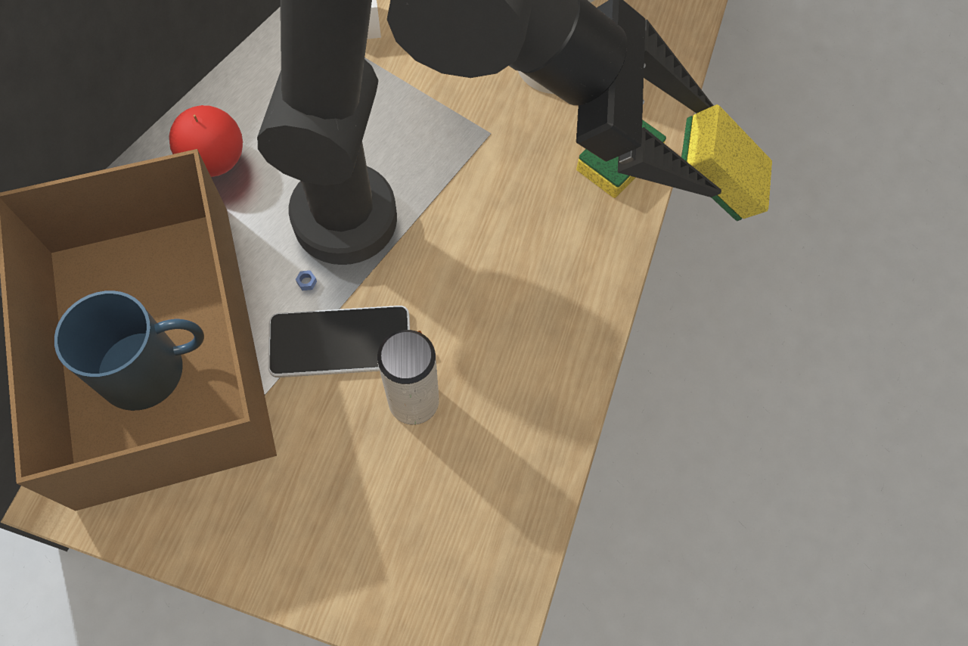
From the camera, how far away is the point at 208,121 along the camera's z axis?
36.68 inches

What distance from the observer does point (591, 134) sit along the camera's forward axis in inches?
24.52

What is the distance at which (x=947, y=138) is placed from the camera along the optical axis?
6.925ft

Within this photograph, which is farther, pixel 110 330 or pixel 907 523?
pixel 907 523

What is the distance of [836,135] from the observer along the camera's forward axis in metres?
2.106

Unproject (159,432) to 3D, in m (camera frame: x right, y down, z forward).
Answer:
(-0.331, 0.112, 0.861)

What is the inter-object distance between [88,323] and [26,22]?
0.536m

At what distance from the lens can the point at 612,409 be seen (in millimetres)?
1804

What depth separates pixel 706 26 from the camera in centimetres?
110.0

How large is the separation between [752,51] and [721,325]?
0.803m

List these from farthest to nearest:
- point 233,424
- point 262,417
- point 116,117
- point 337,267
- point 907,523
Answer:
1. point 907,523
2. point 116,117
3. point 337,267
4. point 262,417
5. point 233,424

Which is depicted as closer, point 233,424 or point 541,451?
point 233,424

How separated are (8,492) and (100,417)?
70.1 cm

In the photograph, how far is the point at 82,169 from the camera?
1334 mm

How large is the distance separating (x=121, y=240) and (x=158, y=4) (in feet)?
2.077

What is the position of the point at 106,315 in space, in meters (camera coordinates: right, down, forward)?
(-0.379, -0.007, 0.847)

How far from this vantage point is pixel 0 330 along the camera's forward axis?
1.263 meters
